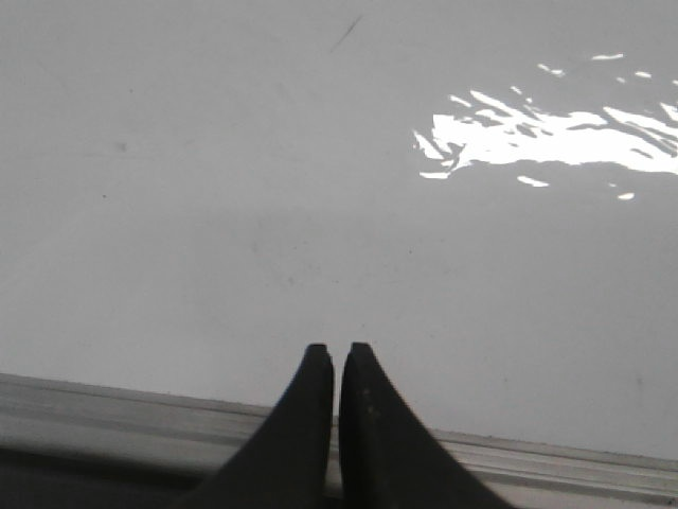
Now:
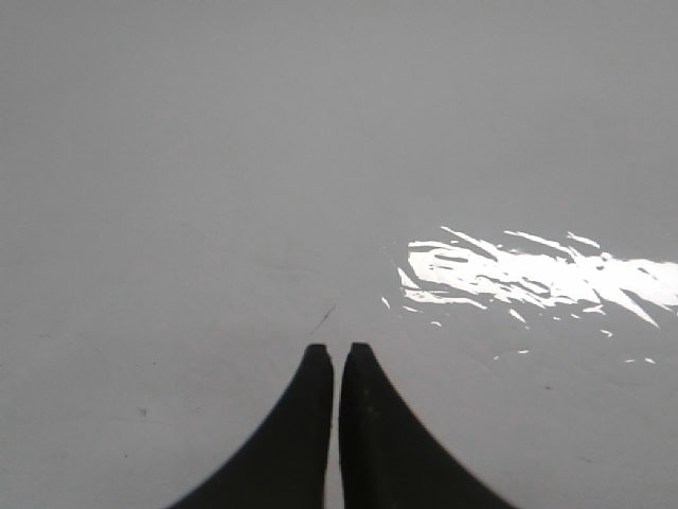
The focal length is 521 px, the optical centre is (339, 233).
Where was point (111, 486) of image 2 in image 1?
[96, 236]
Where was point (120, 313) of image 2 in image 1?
[88, 43]
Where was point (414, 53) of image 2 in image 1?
out of view
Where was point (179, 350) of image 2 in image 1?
[166, 84]
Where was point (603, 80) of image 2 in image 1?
out of view
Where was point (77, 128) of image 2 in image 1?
out of view
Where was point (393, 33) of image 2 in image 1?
out of view
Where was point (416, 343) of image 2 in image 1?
[470, 63]
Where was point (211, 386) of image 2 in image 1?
[208, 124]
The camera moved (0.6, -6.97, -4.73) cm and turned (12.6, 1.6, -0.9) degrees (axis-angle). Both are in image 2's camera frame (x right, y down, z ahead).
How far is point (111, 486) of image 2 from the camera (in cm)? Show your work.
In image 1: (96, 236)
Lens distortion: small
With the camera's turn undone = (96, 236) rotated by (-12.6, -1.6, 0.9) degrees = (71, 349)
Parallax in y = 349 - 486 = -137 px
Pixels from centre = 349 - 233 = 116 px
Depth = (focal length × move down - pixels from centre × move ahead) / parallax = (521 × (-6.97) - 116 × (-4.73)) / (-137) = (-3631.37 - (-548.68)) / (-137) = -3082.69 / (-137) = 22.5 cm
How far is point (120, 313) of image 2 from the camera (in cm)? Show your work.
In image 1: (88, 43)
Lens distortion: small
With the camera's turn undone = (88, 43) rotated by (-12.6, -1.6, 0.9) degrees = (86, 160)
Parallax in y = 160 - 313 = -153 px
Pixels from centre = 160 - 233 = -73 px
Depth = (focal length × move down - pixels from centre × move ahead) / parallax = (521 × (-6.97) - (-73) × (-4.73)) / (-153) = (-3631.37 - 345.29) / (-153) = -3976.66 / (-153) = 26.0 cm
